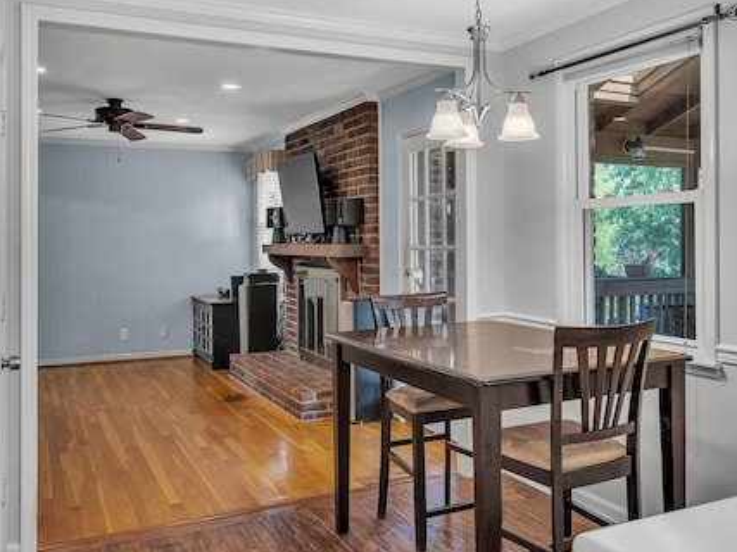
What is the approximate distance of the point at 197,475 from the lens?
4.21 meters

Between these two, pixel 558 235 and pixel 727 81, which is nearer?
pixel 727 81

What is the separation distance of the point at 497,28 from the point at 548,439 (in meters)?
2.15

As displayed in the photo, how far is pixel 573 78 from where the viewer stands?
3.50 meters

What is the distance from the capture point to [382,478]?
3.41 meters

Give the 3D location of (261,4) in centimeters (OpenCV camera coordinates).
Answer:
(-47, -121, 340)

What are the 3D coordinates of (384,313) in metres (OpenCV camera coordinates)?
(0.08, 0.18, 3.61)

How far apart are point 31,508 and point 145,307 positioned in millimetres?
5325

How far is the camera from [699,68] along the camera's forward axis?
2.86 metres

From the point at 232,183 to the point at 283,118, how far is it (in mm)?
2197

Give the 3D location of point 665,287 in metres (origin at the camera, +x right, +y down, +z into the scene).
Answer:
(1.26, 0.05, 3.12)

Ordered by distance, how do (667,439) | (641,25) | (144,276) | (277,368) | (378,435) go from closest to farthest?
1. (667,439)
2. (641,25)
3. (378,435)
4. (277,368)
5. (144,276)

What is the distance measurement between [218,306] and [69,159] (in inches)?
86.3

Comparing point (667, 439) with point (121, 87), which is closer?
point (667, 439)

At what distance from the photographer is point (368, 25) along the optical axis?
3.69 m

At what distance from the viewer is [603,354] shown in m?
2.22

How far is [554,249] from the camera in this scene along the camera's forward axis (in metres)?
3.62

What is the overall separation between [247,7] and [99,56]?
1607 millimetres

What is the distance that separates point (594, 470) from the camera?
2.35 m

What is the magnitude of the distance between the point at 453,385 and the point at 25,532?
6.21 ft

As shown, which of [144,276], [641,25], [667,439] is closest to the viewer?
[667,439]

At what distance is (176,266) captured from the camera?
8.47 meters

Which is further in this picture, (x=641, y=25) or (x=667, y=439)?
(x=641, y=25)
